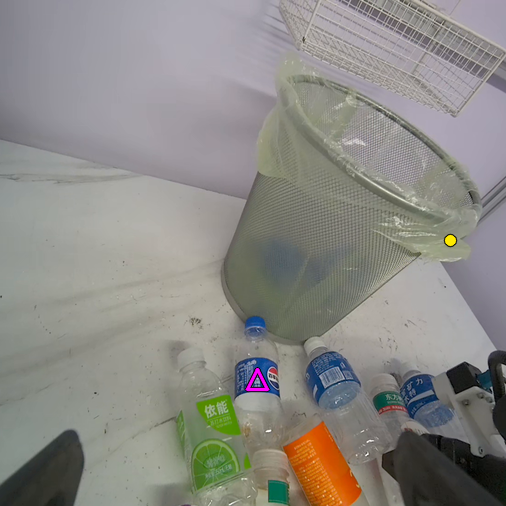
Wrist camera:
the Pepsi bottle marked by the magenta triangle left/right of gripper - right
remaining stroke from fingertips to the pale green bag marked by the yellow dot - 23.0cm
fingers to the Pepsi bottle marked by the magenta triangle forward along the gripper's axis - 22.2cm
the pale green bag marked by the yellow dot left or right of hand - right
